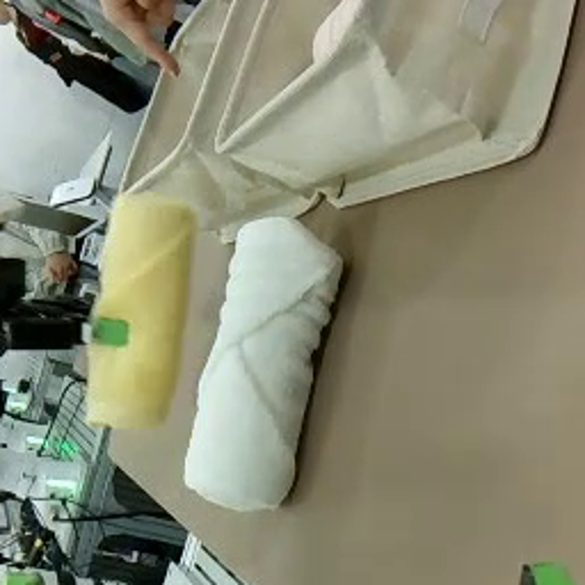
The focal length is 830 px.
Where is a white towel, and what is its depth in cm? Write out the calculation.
Location: (268, 369)
Edges: (228, 509), (296, 220)
Size in the image = √((296 − 228)² + (509 − 220)²) = 297 px
True size ≈ 21.7 cm
Distance from the camera = focal length × true size / size in the image = 830 × 21.7 / 297 = 60.6 cm
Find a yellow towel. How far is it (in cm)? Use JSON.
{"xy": [138, 311], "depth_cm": 72.8}
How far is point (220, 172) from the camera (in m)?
0.709
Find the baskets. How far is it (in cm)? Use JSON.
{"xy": [412, 12], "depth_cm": 41.0}
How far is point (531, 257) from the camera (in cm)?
43.5
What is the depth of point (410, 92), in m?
0.429
